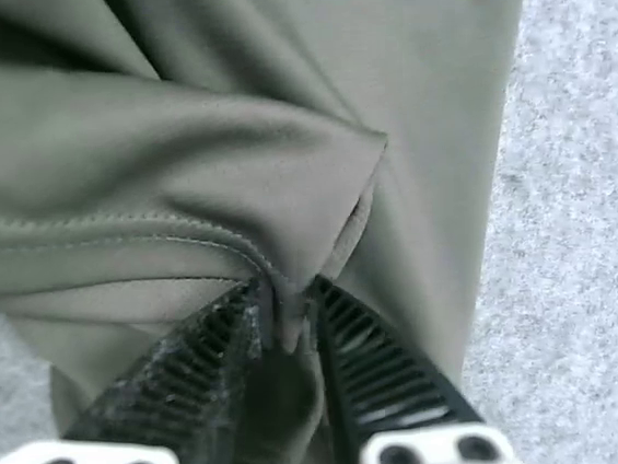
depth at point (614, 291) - 19.8 centimeters
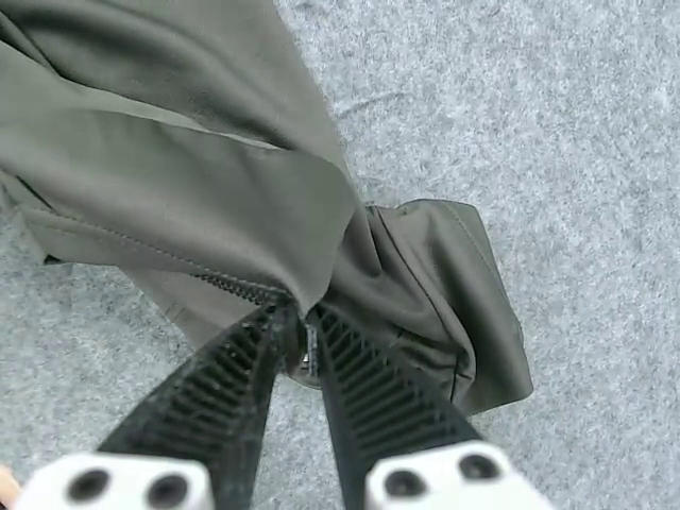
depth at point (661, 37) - 26.4 centimeters
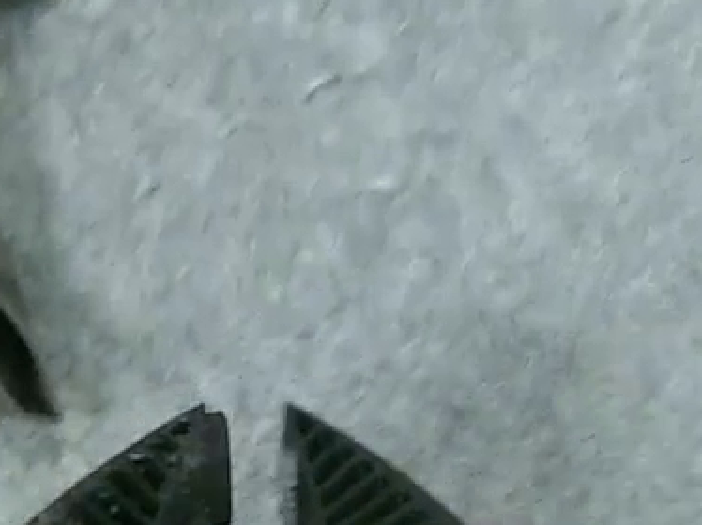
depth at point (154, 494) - 10.8 centimeters
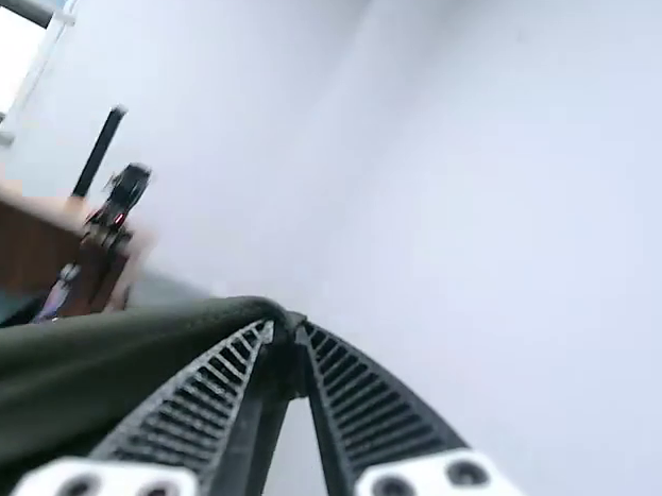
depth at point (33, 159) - 160.2 centimeters
